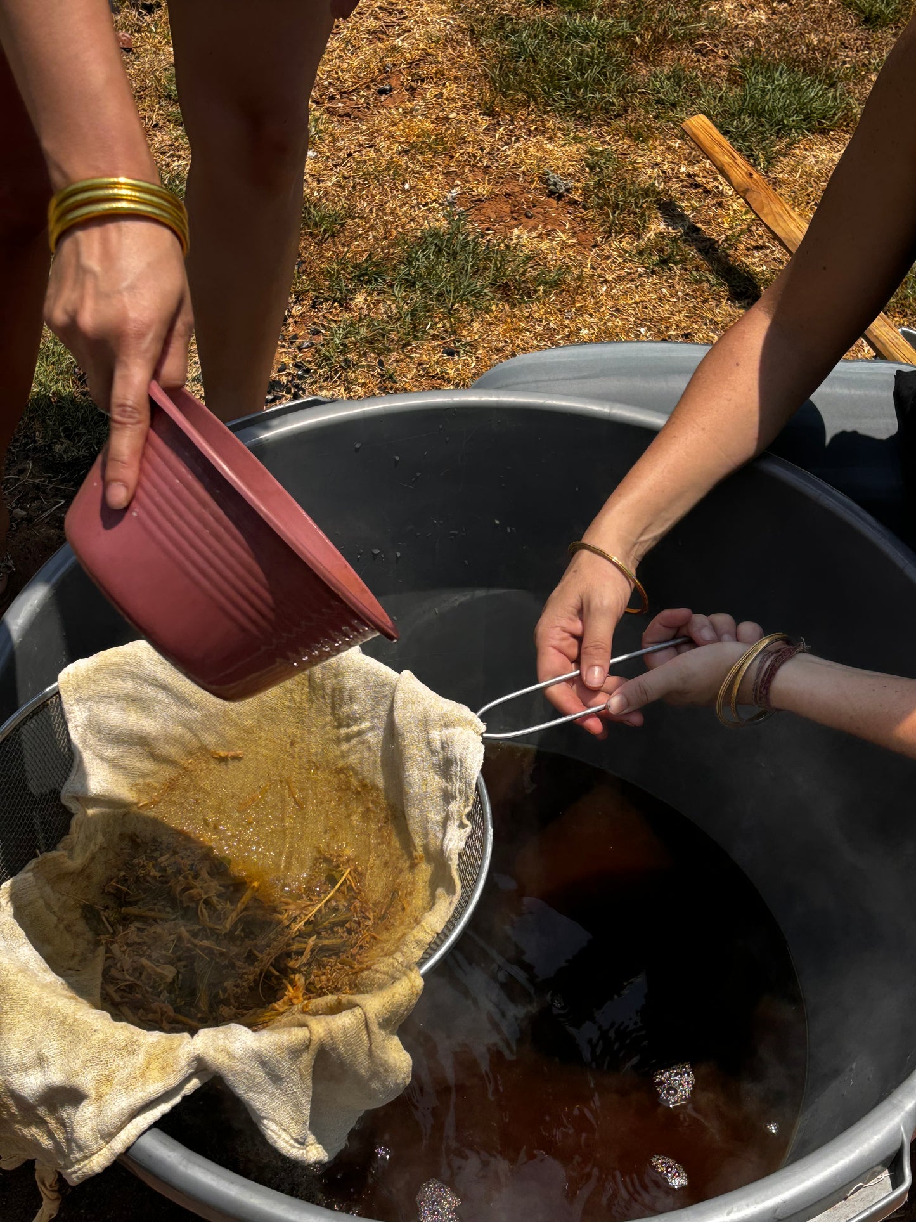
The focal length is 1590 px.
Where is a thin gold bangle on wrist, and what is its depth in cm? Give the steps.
Pixel: (115, 204)
Edge pixels: (48, 205), (183, 207)
Span in pixels = sqrt((183 - 48)**2 + (207 - 205)**2) = 135 px
True span ~ 6.6 cm
Depth = focal length * true span / span in pixels = 1590 * 6.6 / 135 = 77.7 cm
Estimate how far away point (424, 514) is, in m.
1.12
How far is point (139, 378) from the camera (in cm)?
75.6
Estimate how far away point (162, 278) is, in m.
0.76
